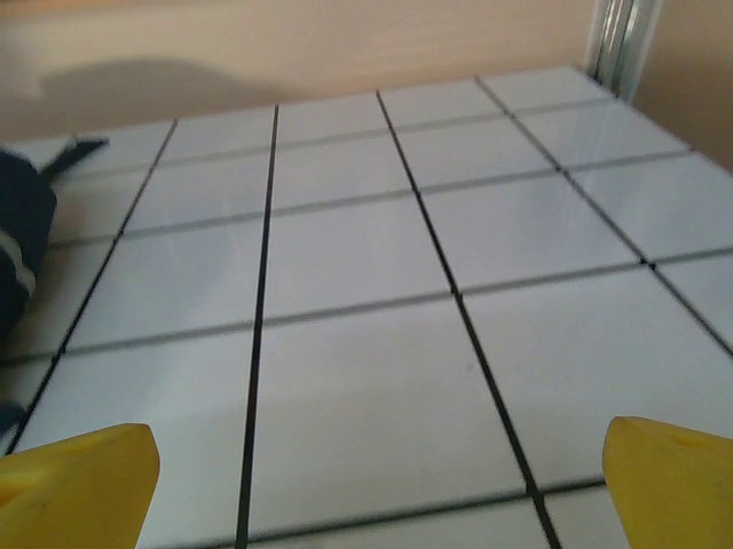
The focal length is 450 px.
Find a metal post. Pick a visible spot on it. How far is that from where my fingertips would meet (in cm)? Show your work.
Where the fingertips would meet: pixel (376, 446), depth ≈ 9.3 cm
Metal post: pixel (619, 39), depth ≈ 44.0 cm
Forward = object depth - fingertip depth = 44.0 - 9.3 = 34.7 cm
Right of the fingertips ≈ 24.7 cm
Down from the fingertips ≈ -27.0 cm
Distance = sqrt(forward^2 + right^2 + down^2) = sqrt(34.7^2 + 24.7^2 + (-27.0)^2) = 50.4 cm
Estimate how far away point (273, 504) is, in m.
0.16
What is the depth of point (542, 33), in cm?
44.8
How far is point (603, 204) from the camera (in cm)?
27.4
